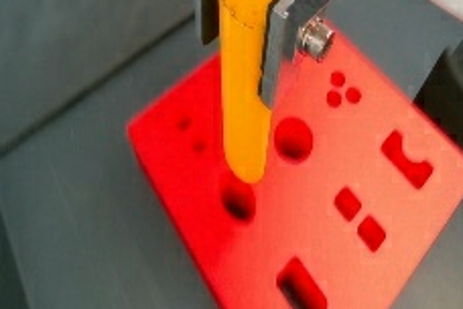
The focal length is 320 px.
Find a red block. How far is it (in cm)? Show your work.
Pixel: (305, 261)
Edge pixels: (205, 280), (395, 90)
Apparent span = √((395 - 205)² + (280 - 90)²) = 269 px
True span ≈ 22.9 cm
Depth = focal length · true span / apparent span = 320 · 22.9 / 269 = 27.2 cm
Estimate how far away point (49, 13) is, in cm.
35.2
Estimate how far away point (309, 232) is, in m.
0.258
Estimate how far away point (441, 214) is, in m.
0.263
